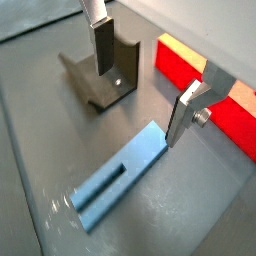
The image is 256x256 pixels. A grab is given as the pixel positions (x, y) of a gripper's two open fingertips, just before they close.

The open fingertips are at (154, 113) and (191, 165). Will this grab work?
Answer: No

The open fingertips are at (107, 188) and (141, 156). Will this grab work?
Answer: No

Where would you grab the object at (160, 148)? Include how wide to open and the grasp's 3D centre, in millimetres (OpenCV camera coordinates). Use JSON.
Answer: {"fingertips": [[112, 152], [139, 193]], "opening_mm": 63, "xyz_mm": [0, 46, 227]}

